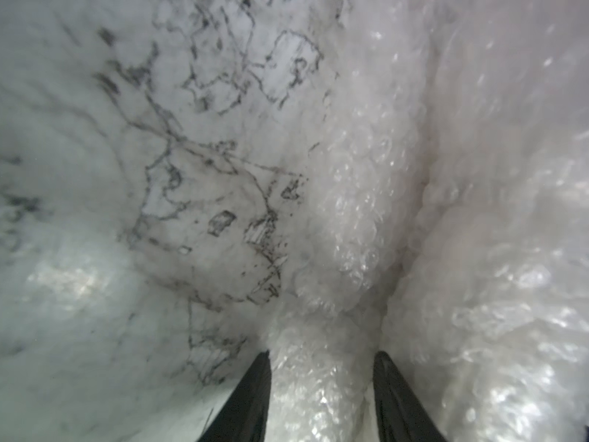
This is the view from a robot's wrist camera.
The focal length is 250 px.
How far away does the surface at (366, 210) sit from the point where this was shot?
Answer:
About 3.9 inches from the camera.
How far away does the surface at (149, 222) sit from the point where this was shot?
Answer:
About 3.0 inches from the camera.
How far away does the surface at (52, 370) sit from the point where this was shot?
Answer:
About 2.9 inches from the camera.
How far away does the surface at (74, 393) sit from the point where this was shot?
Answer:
About 3.0 inches from the camera.
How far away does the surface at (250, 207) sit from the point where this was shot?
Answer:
About 3.3 inches from the camera.
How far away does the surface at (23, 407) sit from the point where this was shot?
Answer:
About 2.9 inches from the camera.
